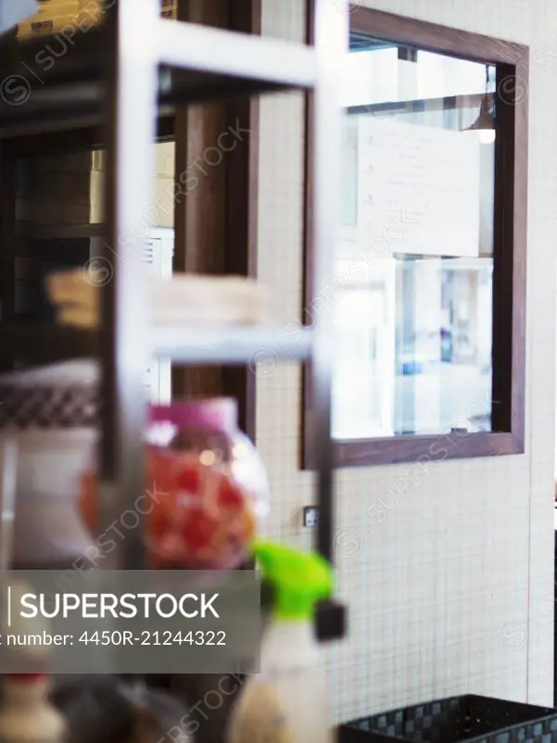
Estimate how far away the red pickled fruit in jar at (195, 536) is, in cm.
122.9
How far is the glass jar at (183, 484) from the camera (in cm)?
124.1
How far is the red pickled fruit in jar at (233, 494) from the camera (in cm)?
124.5
